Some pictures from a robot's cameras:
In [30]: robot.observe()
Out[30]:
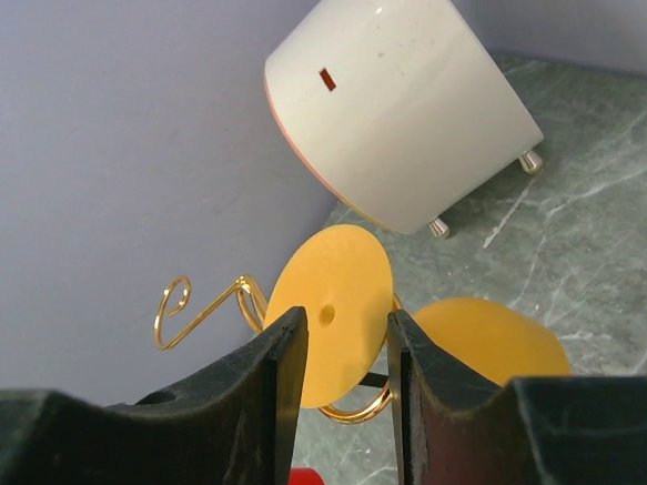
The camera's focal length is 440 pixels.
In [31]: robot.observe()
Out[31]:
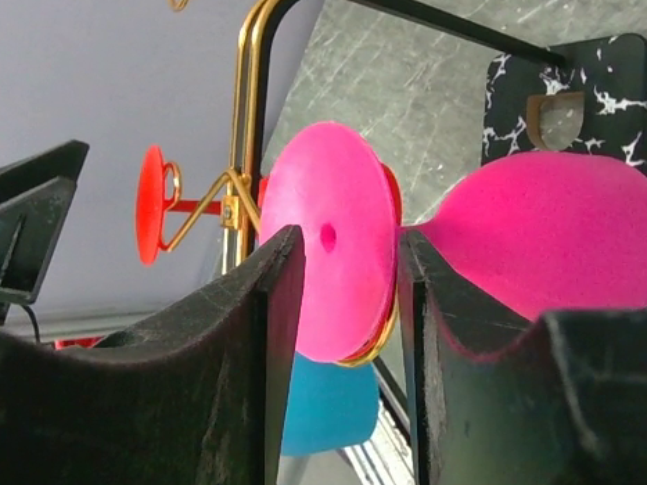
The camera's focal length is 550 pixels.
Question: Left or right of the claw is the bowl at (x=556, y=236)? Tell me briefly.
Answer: For the bowl at (x=556, y=236), it's right.

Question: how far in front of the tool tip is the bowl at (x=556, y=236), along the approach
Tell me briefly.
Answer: Around 0.032 metres forward.

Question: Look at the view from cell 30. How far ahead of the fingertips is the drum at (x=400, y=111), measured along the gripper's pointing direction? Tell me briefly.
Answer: Around 0.232 metres to go.

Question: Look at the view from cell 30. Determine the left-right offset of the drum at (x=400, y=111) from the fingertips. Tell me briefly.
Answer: I'd say 0.031 metres right.

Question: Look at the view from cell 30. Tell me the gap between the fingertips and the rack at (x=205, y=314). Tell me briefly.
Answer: Approximately 0.160 metres.

